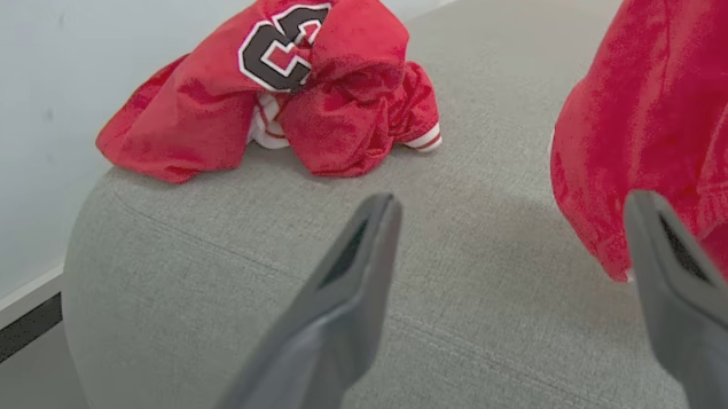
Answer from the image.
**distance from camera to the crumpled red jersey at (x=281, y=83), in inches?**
15 in

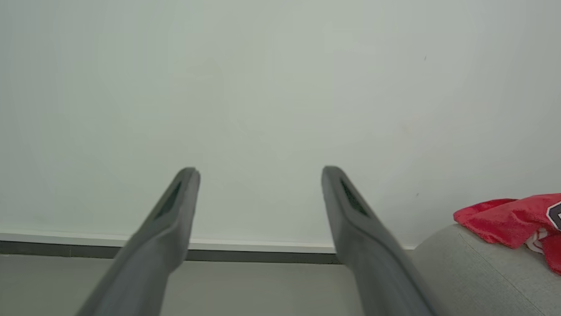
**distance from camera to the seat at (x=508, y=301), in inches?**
19 in

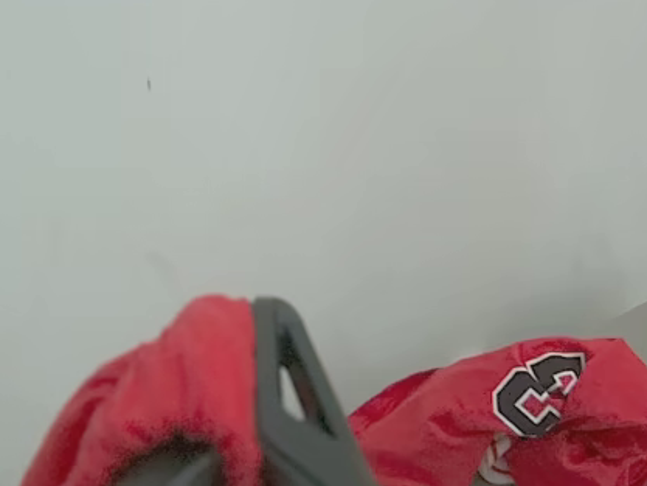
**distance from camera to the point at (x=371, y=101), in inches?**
33 in

